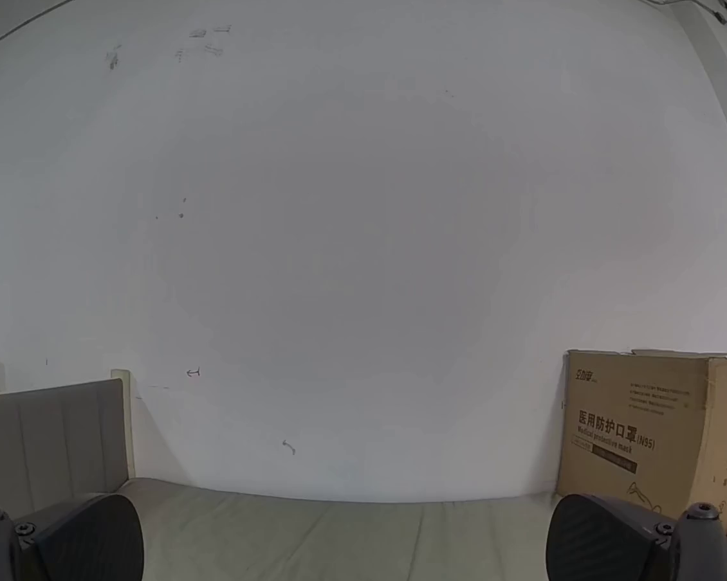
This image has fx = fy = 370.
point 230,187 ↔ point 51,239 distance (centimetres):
85.9
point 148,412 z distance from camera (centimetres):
108.1
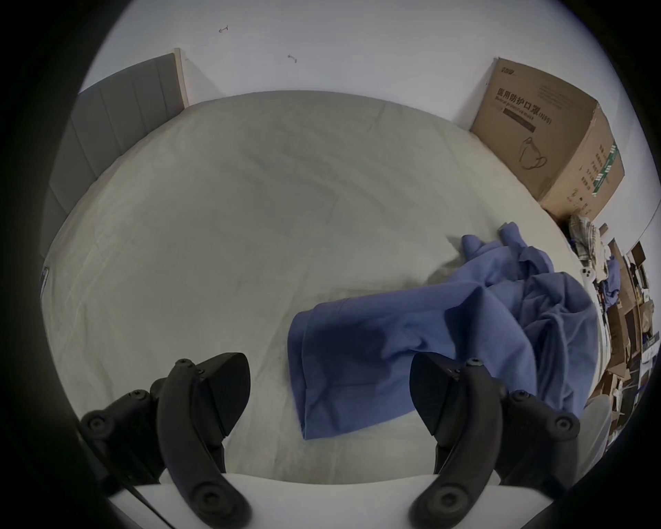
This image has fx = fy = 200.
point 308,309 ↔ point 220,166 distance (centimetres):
26.4
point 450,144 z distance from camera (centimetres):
42.0
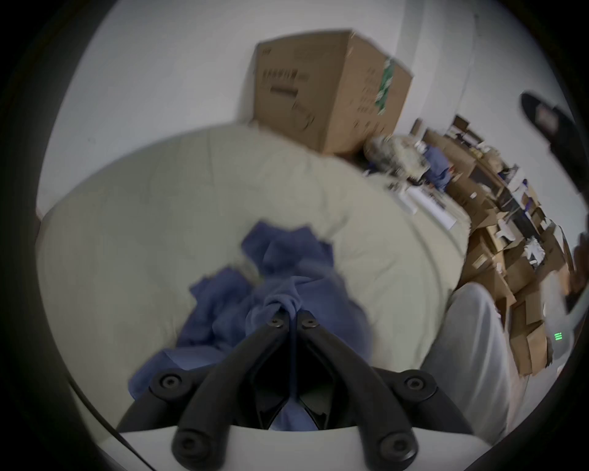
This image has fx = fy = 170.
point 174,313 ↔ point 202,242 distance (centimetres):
13.6
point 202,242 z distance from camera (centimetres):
29.0
